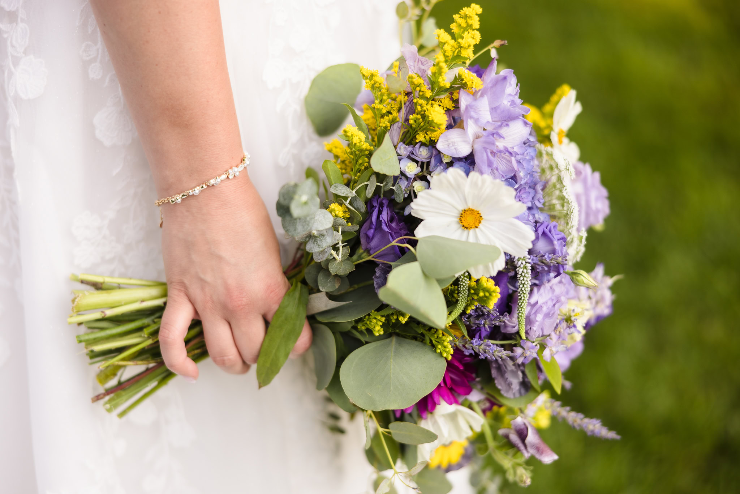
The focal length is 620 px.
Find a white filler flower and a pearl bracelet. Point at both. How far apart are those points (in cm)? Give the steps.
White filler flower: pixel (473, 214), depth ≈ 34.5 cm
Pearl bracelet: pixel (204, 185), depth ≈ 37.8 cm
Offset across the image ≈ 15.8 cm
Depth offset = 37.8 − 34.5 = 3.3 cm
Total distance = √(offset across the image² + depth offset²) = √(15.8² + 3.3²) = 16.1 cm
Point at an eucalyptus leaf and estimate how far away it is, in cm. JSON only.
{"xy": [391, 373], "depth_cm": 37.2}
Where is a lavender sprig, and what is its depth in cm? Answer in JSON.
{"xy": [581, 421], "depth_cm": 44.6}
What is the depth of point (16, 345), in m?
0.43
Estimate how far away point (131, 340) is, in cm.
41.6
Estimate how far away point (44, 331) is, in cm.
40.0
